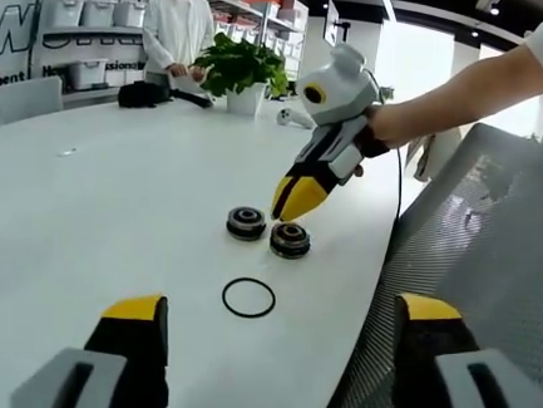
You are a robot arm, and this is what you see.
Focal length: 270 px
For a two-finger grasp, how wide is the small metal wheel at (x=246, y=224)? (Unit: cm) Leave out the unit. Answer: 4
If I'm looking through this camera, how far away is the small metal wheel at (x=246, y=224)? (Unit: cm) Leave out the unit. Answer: 27
